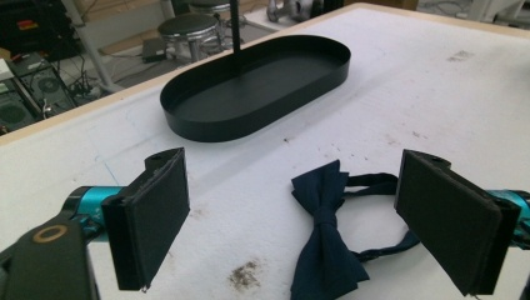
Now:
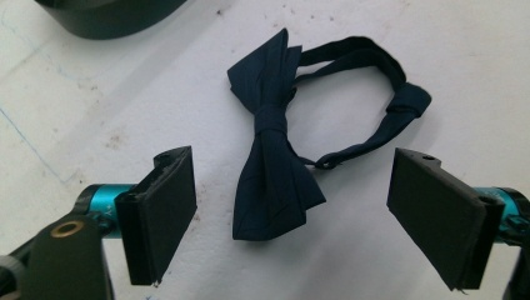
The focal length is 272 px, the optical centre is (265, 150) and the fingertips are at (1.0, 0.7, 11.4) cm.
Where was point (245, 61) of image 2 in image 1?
[307, 175]
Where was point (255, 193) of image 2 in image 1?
[313, 268]
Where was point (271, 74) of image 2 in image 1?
[328, 187]
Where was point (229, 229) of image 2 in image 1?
[285, 297]
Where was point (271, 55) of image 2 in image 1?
[328, 175]
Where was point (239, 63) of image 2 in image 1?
[301, 175]
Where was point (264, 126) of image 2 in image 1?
[323, 220]
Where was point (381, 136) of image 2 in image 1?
[406, 244]
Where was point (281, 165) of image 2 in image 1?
[337, 248]
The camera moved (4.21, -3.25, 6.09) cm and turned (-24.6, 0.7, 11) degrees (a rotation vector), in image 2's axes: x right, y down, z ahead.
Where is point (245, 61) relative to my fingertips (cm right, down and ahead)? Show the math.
In image 1: (307, 175)
Lens distortion: small
Without the rotation = (307, 175) rotated by (24.6, -0.7, -11) degrees = (298, 46)
Disparity in x = 298 − 245 = 53 px
Pixels from centre = 298 − 265 = 33 px
Depth = (focal length × move right − pixels from centre × move ahead) / disparity = (272 × 4.21 − 33 × 6.09) / 53 = (1145.12 − 200.97) / 53 = 944.15 / 53 = 17.8 cm
Right of the camera = (x − centre x) × depth / focal length = (245 − 265) × 17.8 / 272 = -1.3 cm
Down from the camera = (y − centre y) × depth / focal length = (61 − 150) × 17.8 / 272 = -5.8 cm
Offset = (right, down, depth) − fingertips = (-1.3, -5.8, 17.8) − (1.0, 0.7, 11.4) = (-2.3, -6.5, 6.4) cm
If I closed now, would that point be between the fingertips? no
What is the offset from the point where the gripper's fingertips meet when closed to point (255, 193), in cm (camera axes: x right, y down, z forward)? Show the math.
In image 1: (313, 268)
Lens distortion: small
Without the rotation = (313, 268) rotated by (24.6, -0.7, -11) degrees = (315, 135)
Disparity in x = 315 − 255 = 60 px
Pixels from centre = 315 − 265 = 50 px
Depth = (focal length × move right − pixels from centre × move ahead) / disparity = (272 × 4.21 − 50 × 6.09) / 60 = (1145.12 − 304.5) / 60 = 840.62 / 60 = 14.0 cm
Right of the camera = (x − centre x) × depth / focal length = (255 − 265) × 14.0 / 272 = -0.5 cm
Down from the camera = (y − centre y) × depth / focal length = (193 − 150) × 14.0 / 272 = 2.2 cm
Offset = (right, down, depth) − fingertips = (-0.5, 2.2, 14.0) − (1.0, 0.7, 11.4) = (-1.5, 1.5, 2.6) cm
If I closed now, would that point be between the fingertips? no
